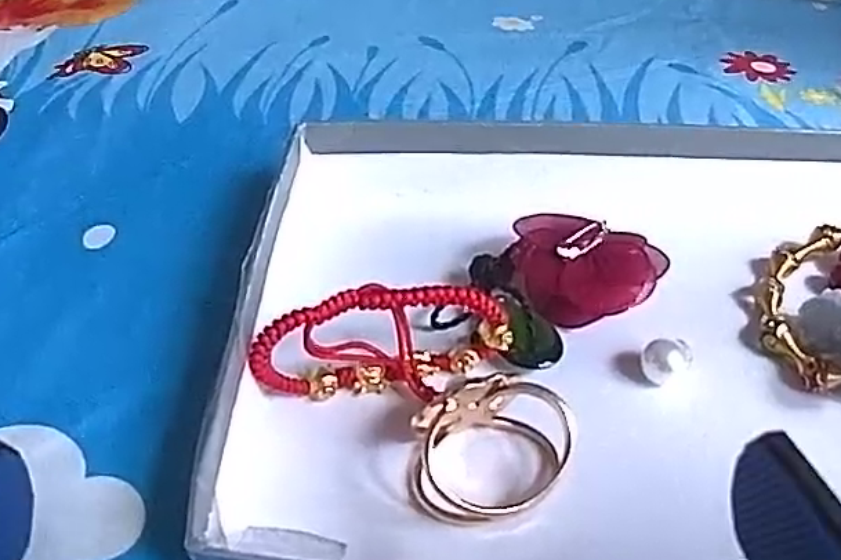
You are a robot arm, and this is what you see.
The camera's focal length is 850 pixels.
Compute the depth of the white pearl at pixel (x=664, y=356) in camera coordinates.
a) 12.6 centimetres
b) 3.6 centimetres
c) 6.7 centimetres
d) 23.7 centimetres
d
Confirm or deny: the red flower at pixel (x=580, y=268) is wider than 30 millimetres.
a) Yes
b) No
a
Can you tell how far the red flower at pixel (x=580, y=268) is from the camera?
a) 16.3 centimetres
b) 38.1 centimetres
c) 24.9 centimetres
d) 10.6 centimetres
c
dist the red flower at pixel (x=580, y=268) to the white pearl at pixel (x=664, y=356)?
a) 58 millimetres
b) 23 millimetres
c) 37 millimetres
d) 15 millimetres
c
